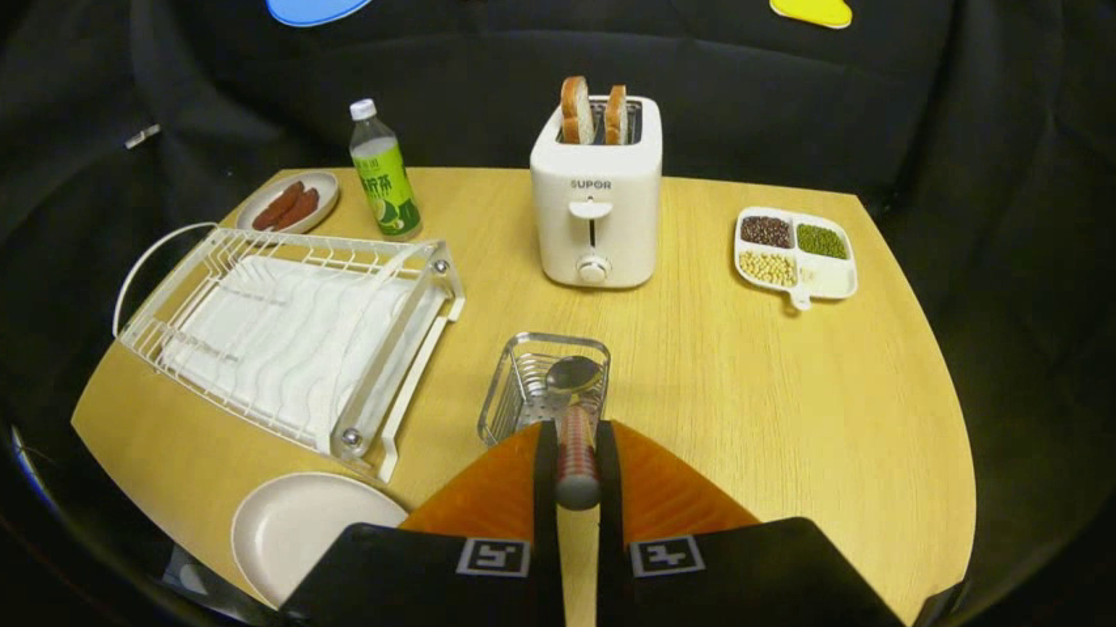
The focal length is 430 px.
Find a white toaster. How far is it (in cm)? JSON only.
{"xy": [592, 181], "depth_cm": 35.5}
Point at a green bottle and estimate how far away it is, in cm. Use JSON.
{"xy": [377, 155], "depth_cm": 43.6}
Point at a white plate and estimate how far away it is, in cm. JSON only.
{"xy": [301, 508], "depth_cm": 24.1}
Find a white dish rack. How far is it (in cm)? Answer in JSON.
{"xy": [289, 321], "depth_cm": 39.9}
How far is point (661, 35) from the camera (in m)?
0.567
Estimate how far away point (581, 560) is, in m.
0.224
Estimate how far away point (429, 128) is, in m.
0.698
